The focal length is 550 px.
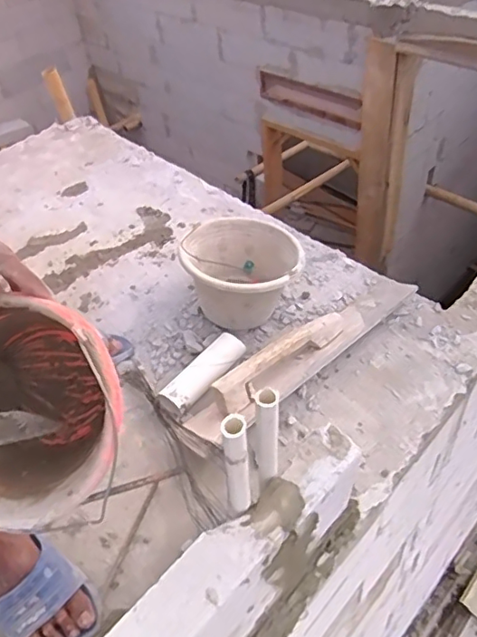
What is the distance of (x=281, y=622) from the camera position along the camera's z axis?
0.82 m

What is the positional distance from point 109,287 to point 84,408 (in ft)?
1.98

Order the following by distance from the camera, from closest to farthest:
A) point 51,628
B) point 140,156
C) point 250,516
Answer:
point 250,516
point 51,628
point 140,156

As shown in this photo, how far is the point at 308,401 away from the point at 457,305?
419 mm

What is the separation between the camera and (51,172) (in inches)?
65.48

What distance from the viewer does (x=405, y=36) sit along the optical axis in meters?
2.44

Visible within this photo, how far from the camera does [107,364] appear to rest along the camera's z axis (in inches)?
23.18

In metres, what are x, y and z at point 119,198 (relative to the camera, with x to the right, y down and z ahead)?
(-0.339, -0.339, 1.544)

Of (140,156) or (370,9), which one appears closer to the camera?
(140,156)

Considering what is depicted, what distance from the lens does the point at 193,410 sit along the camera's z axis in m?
1.04

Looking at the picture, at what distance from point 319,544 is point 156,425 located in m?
0.35

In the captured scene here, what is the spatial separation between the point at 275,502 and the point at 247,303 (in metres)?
0.45

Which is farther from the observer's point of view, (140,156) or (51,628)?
(140,156)

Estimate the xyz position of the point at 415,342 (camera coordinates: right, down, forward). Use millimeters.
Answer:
(364, 47, 1140)

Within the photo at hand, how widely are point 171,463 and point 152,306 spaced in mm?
386

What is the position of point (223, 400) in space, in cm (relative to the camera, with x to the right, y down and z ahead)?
(-2.6, 14.0, 96.6)

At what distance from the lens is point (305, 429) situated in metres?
1.02

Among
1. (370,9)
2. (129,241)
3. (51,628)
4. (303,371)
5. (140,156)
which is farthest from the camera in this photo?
(370,9)

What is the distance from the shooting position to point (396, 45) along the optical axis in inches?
96.76

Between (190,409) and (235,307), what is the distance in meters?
0.22

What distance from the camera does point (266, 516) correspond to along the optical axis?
71.9 cm

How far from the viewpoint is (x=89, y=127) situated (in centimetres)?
180.2

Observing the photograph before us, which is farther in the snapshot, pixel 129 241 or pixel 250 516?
pixel 129 241
